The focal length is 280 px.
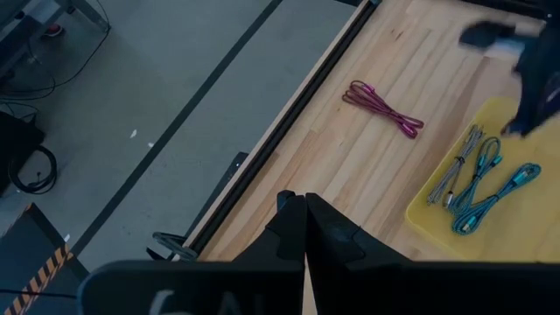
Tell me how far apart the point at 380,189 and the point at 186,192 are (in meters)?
1.255

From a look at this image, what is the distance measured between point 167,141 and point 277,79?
756 millimetres

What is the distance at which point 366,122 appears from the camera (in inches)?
21.86

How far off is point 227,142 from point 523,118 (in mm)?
1417

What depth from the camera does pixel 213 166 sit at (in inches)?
61.36

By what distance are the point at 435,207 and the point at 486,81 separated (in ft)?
0.881

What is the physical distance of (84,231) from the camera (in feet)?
5.298

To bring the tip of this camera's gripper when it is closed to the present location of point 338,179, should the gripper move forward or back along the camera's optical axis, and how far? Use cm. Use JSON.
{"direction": "forward", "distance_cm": 41.8}

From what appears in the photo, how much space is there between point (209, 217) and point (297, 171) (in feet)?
0.629

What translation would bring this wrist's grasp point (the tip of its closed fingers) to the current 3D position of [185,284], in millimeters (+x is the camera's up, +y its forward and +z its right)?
(4, -76, -22)

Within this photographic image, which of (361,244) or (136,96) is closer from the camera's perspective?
(361,244)

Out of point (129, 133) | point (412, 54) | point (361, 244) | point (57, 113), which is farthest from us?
point (57, 113)

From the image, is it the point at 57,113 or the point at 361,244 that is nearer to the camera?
the point at 361,244

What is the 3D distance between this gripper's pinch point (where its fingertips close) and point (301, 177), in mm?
437

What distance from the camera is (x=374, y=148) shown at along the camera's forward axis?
53.3cm

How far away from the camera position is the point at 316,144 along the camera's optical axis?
1.846ft

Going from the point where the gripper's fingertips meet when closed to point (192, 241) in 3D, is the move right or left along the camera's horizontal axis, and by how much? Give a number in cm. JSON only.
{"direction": "left", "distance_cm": 17.9}

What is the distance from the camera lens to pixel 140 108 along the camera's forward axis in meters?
1.848

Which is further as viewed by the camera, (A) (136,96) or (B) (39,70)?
(B) (39,70)

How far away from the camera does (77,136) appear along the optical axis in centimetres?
189.5

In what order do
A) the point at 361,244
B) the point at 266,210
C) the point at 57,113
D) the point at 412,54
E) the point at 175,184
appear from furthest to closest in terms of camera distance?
the point at 57,113
the point at 175,184
the point at 412,54
the point at 266,210
the point at 361,244

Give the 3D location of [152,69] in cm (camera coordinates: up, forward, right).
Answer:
(62.9, 195.0, -89.6)

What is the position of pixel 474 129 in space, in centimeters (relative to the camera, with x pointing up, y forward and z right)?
(5.3, 49.0, 33.6)

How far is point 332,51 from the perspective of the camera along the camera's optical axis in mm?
620

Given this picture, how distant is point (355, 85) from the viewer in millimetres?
583

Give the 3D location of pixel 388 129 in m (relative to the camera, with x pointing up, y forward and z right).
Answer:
(0.058, 0.539, 0.202)

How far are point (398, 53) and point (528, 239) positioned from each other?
40.4 cm
